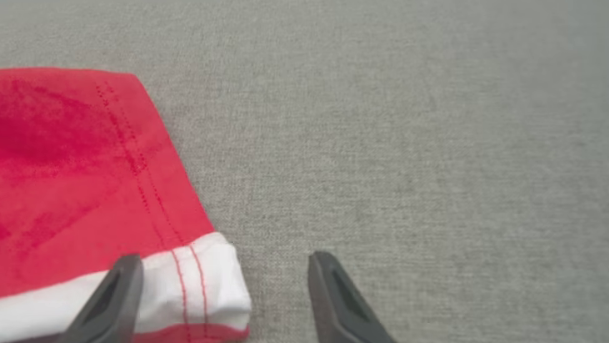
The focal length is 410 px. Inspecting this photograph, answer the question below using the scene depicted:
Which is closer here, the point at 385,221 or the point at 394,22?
the point at 385,221

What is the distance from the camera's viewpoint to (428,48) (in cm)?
20.1

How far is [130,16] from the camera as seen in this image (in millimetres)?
259

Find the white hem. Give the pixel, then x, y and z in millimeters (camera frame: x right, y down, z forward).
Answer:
[204, 289], at (-26, 31, 104)

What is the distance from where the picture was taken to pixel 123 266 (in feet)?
0.297

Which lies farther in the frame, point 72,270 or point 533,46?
point 533,46

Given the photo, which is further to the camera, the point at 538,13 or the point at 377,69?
the point at 538,13

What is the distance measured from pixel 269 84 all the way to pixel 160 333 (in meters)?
0.120

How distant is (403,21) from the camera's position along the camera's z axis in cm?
22.2

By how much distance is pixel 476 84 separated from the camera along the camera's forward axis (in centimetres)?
18.0

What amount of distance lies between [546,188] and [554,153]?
16 mm

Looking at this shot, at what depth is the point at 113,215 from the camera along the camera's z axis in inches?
5.30

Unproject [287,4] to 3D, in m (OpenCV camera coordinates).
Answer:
(-0.012, -0.093, 0.249)

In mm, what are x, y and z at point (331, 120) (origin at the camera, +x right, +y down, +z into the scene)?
(10, -19, 168)

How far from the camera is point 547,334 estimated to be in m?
0.110

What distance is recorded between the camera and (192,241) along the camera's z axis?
123 mm

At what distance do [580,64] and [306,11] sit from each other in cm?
12.6

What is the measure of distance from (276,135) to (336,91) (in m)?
0.035
